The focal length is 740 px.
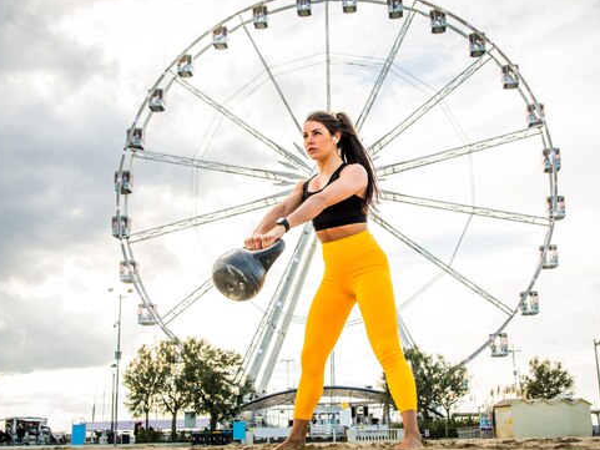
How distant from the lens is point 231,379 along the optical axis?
43.7 metres

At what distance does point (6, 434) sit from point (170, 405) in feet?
30.6

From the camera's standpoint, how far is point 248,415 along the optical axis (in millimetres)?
44263

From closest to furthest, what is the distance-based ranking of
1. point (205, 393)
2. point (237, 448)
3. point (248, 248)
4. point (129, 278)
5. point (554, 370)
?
point (248, 248)
point (237, 448)
point (129, 278)
point (205, 393)
point (554, 370)

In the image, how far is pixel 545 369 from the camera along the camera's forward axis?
173ft

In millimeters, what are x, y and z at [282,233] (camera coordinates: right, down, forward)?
(-135, 68, 5686)

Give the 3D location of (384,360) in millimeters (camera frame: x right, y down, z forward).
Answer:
(708, 1137, 6159)

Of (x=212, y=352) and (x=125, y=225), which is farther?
(x=212, y=352)

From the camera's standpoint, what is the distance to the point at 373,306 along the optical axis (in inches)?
242

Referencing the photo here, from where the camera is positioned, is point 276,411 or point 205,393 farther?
point 276,411

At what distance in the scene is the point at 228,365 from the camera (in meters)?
43.9

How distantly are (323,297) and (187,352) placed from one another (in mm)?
37405

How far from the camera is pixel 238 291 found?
588 centimetres

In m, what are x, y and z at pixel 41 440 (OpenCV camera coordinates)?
(-16.31, 13.63, 46.32)

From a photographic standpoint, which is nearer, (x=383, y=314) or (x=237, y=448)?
(x=383, y=314)

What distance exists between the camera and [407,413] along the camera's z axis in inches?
234

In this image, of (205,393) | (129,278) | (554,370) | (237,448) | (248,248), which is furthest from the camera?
(554,370)

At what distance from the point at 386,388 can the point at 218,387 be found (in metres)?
10.3

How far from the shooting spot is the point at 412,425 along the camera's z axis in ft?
19.1

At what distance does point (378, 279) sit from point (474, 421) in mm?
44586

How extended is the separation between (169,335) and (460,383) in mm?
23737

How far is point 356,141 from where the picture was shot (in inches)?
271

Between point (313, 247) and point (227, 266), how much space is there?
22.0m
